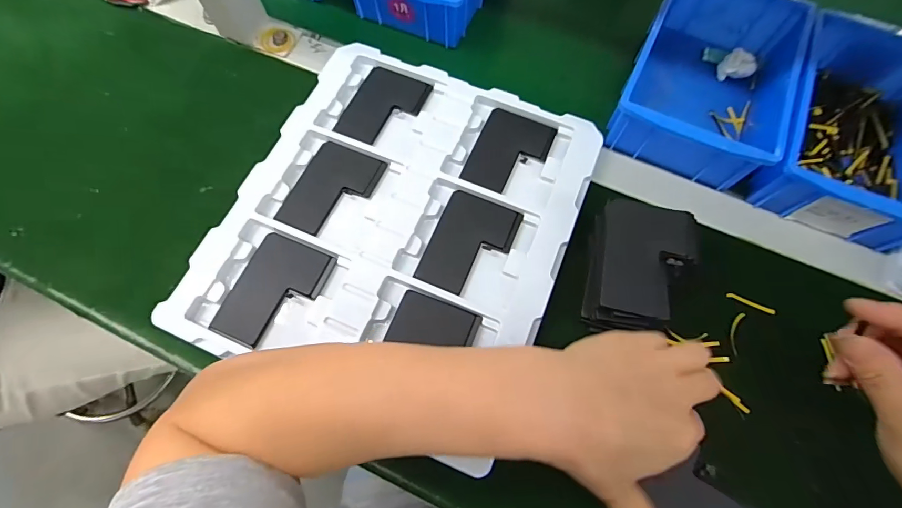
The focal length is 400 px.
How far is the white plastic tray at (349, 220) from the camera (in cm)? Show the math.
Edges: (153, 322), (600, 135)
Real span ~ 42.3 cm
Span in the image = sqrt((600 - 153)**2 + (322 - 135)**2) = 485 px
Depth = focal length * real span / span in the image = 400 * 42.3 / 485 = 34.9 cm
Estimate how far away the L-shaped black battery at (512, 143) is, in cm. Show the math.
Edges: (524, 116), (491, 190)
Real span ~ 7.7 cm
Span in the image = sqrt((524 - 491)**2 + (190 - 116)**2) = 81 px
Depth = focal length * real span / span in the image = 400 * 7.7 / 81 = 38.0 cm
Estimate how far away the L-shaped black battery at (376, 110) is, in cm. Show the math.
Edges: (405, 75), (360, 141)
Real span ~ 7.9 cm
Span in the image = sqrt((405 - 360)**2 + (141 - 75)**2) = 80 px
Depth = focal length * real span / span in the image = 400 * 7.9 / 80 = 39.5 cm
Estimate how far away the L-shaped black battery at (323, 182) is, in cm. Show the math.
Edges: (358, 151), (304, 232)
Real span ~ 8.8 cm
Span in the image = sqrt((358 - 304)**2 + (232 - 151)**2) = 97 px
Depth = focal length * real span / span in the image = 400 * 8.8 / 97 = 36.3 cm
